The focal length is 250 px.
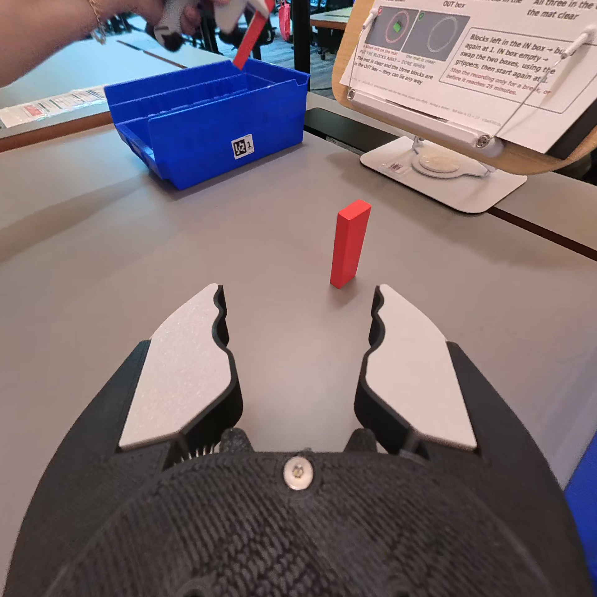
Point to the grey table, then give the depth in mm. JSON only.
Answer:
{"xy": [129, 258], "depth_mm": 319}

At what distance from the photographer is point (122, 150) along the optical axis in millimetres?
508

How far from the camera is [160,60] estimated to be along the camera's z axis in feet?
2.974

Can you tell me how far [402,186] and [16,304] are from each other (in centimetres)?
52.7

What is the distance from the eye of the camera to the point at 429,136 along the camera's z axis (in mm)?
294

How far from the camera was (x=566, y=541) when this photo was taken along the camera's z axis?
4.5cm

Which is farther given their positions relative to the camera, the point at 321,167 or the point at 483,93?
the point at 321,167

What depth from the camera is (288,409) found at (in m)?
0.205

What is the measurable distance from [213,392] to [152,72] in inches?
44.62

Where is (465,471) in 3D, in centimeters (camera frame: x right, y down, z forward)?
(3.6, 3.7, 5.4)

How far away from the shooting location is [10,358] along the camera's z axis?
24.1 cm

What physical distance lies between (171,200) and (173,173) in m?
0.039

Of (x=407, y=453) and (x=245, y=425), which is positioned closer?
(x=407, y=453)

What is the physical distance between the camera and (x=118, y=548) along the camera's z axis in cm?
4.1

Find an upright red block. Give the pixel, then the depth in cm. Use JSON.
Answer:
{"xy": [349, 243], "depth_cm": 22.9}

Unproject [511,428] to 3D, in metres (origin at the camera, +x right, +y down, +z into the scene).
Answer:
(0.052, 0.032, 0.062)

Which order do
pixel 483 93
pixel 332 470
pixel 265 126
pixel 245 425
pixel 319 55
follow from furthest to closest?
pixel 319 55, pixel 265 126, pixel 483 93, pixel 245 425, pixel 332 470

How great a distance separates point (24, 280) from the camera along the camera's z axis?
0.301m

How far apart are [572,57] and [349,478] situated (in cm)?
36.3
